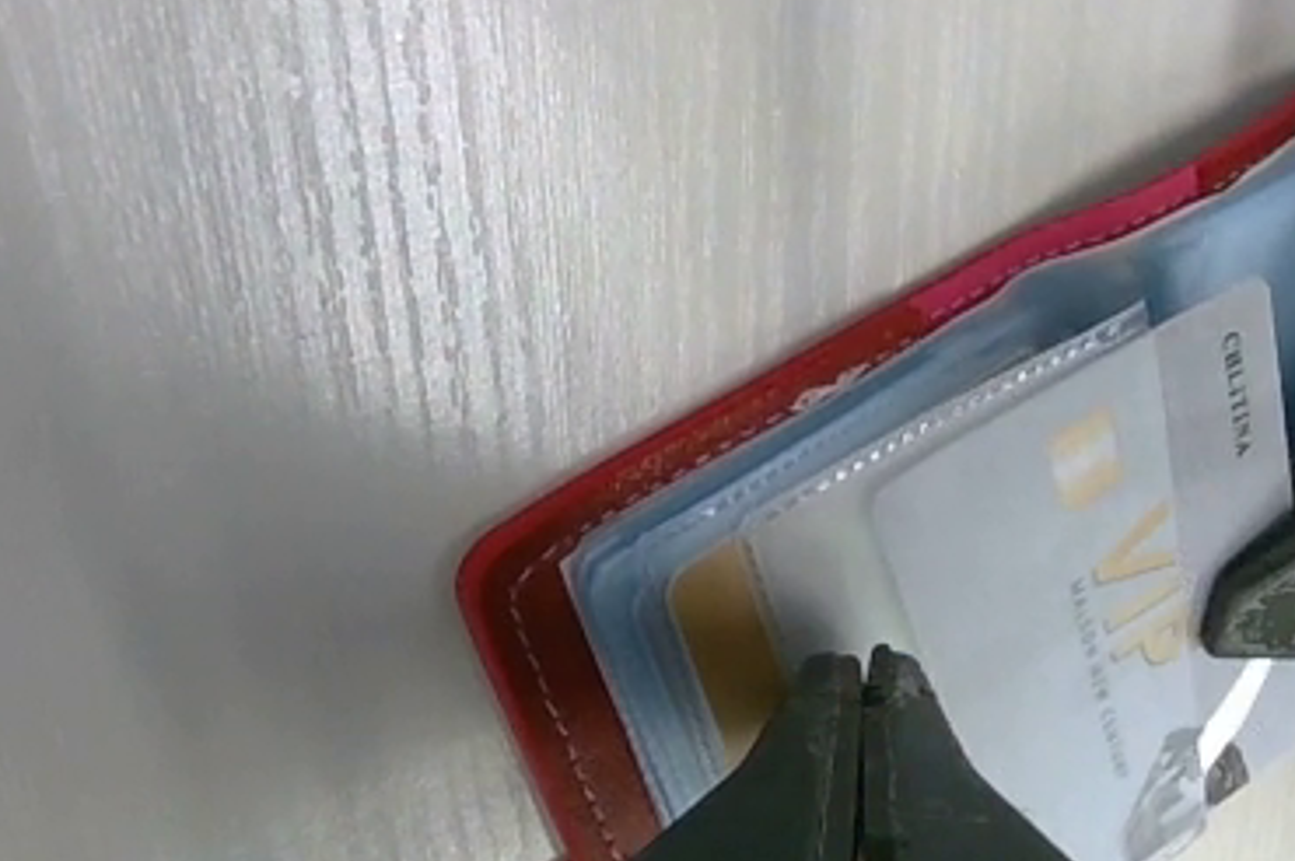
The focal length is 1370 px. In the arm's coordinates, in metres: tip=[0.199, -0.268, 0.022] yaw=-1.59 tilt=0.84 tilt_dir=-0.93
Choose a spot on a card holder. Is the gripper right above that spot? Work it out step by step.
Card holder: at (523, 579)
Going straight down, the gripper lands at: (791, 647)
Error right in the image ~ -0.033 m
Error up in the image ~ 0.020 m
Image right, in the arm's axes = (cos(yaw), sin(yaw)) = (cos(-1.59), sin(-1.59)) = (-0.019, -1.000)
Image up, in the arm's axes = (-sin(yaw), cos(yaw)) = (1.000, -0.019)
Move = error right * image right + error up * image up = -0.033 * (-0.019, -1.000) + 0.020 * (1.000, -0.019) = (0.021, 0.033) m
Goal = tip + move = (0.199, -0.268) + (0.021, 0.033) = (0.220, -0.235) m
Distance to move = sqrt(0.021**2 + 0.033**2) = 0.039 m
Lined up (within 0.02 m)? 0.039 >= 0.02, so no
